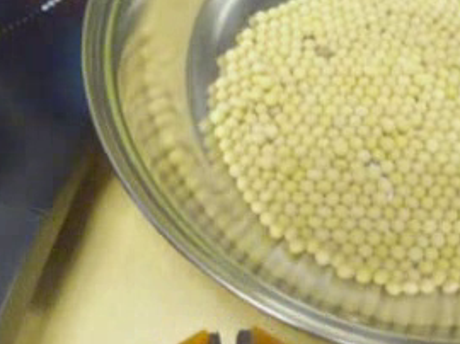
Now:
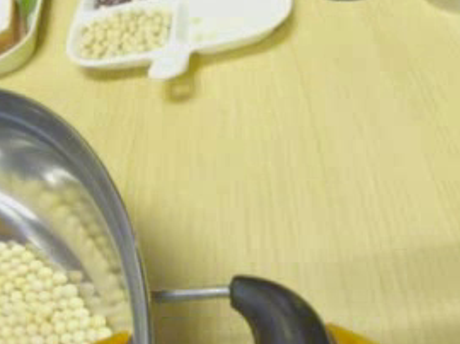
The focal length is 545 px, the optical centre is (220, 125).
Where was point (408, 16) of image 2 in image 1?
out of view
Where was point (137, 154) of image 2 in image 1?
out of view
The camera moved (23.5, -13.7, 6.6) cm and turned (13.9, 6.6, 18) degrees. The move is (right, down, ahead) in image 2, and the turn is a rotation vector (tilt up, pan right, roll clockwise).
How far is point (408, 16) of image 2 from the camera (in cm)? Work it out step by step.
In image 1: out of view, so can't triangulate
Depth by eye ≈ 32.1 cm
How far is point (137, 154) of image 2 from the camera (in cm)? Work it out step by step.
In image 1: out of view, so can't triangulate
Depth by eye ≈ 29.2 cm
